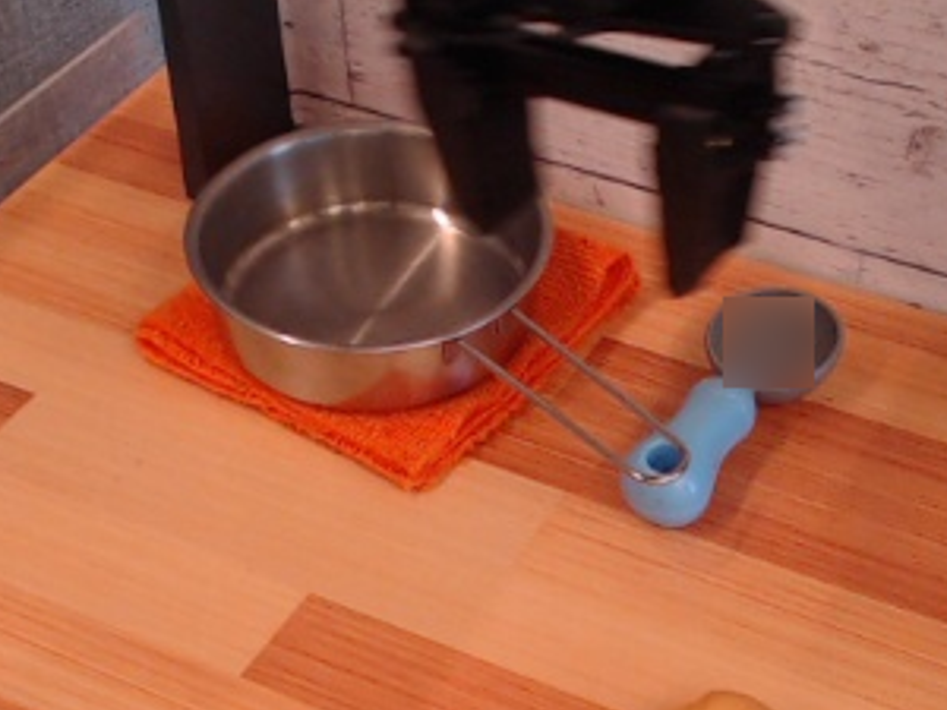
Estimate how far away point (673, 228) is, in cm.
42.6
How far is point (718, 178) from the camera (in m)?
0.414
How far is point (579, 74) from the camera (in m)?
0.425
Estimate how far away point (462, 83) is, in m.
0.439
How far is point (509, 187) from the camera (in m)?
0.471
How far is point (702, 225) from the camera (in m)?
0.422
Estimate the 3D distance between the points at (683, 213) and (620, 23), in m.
0.043
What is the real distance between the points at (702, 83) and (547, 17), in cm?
3.6
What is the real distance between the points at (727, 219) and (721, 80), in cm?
4.9
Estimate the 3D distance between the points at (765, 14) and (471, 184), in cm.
9.0
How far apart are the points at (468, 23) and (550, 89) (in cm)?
2.7
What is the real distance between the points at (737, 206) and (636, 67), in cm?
4.2
